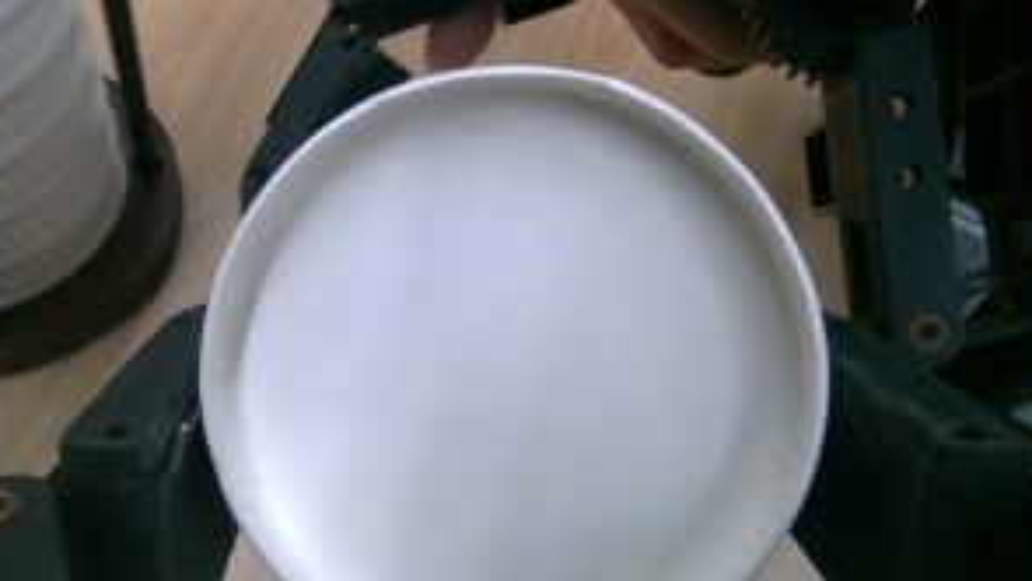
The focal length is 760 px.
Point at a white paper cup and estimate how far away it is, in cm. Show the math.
Pixel: (516, 365)
Edge pixels: (201, 376), (823, 376)
Apparent span = 823 - 201 = 622 px
Actual span ≈ 5.7 cm
Distance = focal length * actual span / apparent span = 760 * 5.7 / 622 = 7.0 cm
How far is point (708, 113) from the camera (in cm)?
28.5
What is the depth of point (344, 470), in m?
0.07
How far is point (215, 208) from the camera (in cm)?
22.9
